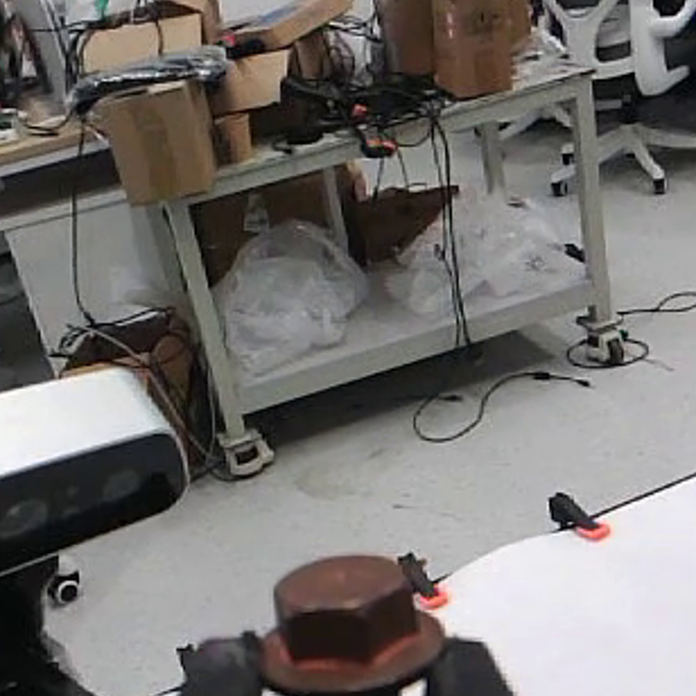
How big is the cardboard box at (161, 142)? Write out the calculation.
Physical size ≈ 20.3 cm
Endpoints: (148, 89), (175, 197)
Size in pixels = √((175 − 148)² + (197 − 89)²) = 111 px
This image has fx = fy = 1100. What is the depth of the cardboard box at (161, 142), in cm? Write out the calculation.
Depth = focal length × physical size / size in pixels = 1100 × 20.3 / 111 = 201.2 cm
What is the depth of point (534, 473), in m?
2.196
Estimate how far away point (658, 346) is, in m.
2.585
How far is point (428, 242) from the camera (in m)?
2.643
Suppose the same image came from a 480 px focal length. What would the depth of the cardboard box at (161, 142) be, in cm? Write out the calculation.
Depth = focal length × physical size / size in pixels = 480 × 20.3 / 111 = 87.8 cm
